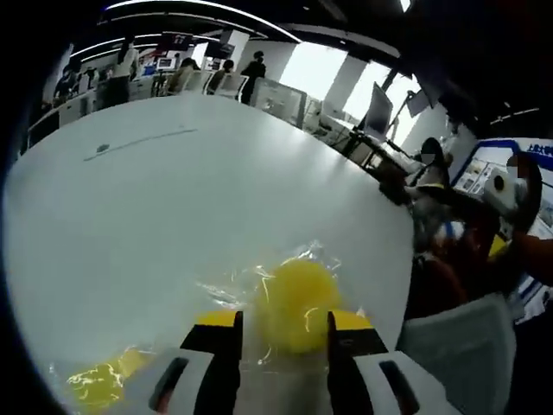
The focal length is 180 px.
Prompt: the point at 187,130 or the point at 227,105 nearer to camera
Reply in plain English.
Response: Out of the point at 187,130 and the point at 227,105, closest to the camera is the point at 187,130.

Prompt: Which is the far one, the point at 334,88 or the point at 315,332? Reply in plain English.
Response: Looking at the point at 334,88 and the point at 315,332, the one further back is the point at 334,88.

Prompt: Work out how far the point at 259,367 is from the camera's viewpoint. [metres] Reply in plain English.
Response: As far as I can tell, the point at 259,367 is 0.115 meters from the camera.

Prompt: From this vantage point, how far off is the point at 271,378 in metres? Reply in plain English.
Response: The point at 271,378 sits 0.111 meters from the camera.

